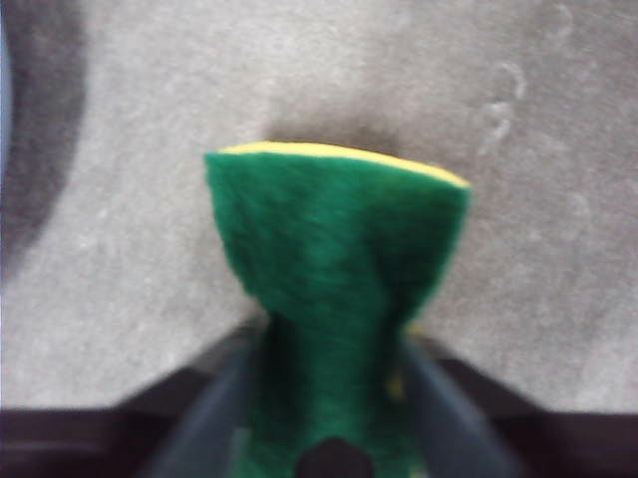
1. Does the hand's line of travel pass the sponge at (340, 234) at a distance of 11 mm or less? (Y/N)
N
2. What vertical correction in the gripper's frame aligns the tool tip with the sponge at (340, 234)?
24 mm up
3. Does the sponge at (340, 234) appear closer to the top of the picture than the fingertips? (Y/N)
Y
